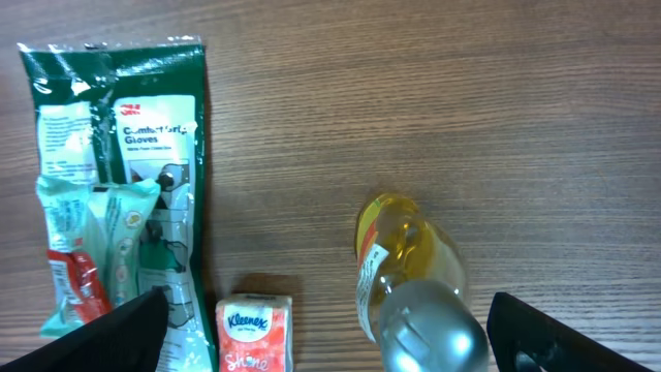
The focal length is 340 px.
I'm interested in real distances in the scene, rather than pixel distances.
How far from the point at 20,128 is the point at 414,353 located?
1.133 feet

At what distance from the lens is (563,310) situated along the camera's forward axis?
25.1 centimetres

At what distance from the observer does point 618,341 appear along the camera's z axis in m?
0.25

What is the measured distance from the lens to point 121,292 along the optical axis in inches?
9.08

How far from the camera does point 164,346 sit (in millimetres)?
267

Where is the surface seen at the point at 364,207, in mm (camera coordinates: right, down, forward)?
(28, 17, 256)

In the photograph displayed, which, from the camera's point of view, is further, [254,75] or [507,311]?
[254,75]

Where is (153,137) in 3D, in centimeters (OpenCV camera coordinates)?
(-13.0, -3.6, 25.0)

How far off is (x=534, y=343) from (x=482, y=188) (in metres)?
0.19

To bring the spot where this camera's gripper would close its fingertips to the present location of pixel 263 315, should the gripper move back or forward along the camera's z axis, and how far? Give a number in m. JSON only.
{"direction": "forward", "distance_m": 0.148}

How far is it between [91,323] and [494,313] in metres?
0.10

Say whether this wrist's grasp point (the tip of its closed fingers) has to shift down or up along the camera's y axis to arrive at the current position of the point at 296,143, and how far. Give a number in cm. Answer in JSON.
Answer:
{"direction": "up", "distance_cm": 6.7}

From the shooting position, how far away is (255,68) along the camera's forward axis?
10.00 inches

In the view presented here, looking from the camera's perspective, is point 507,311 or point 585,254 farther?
point 585,254

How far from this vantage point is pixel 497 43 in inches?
9.35

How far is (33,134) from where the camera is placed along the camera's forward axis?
0.898 ft

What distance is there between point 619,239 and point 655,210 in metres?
0.03

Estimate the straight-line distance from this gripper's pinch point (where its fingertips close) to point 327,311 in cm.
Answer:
18.4

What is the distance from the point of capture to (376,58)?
24.6 centimetres

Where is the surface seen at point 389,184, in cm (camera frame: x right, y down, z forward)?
(4.7, -0.1, 25.3)

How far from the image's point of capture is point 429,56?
0.24 metres

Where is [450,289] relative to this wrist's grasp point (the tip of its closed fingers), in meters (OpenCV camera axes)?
(0.041, -0.001, 0.014)

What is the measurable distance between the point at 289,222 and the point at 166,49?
0.16 metres

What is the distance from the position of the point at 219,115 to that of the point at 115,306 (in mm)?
154
